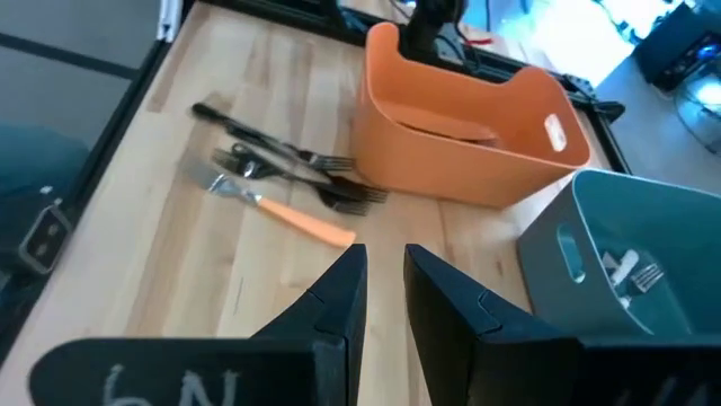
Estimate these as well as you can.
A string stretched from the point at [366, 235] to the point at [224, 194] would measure 16.0 cm.
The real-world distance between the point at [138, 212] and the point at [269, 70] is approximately 26.9 cm.
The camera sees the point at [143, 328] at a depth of 30.3 cm.
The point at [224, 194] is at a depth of 39.1 cm.
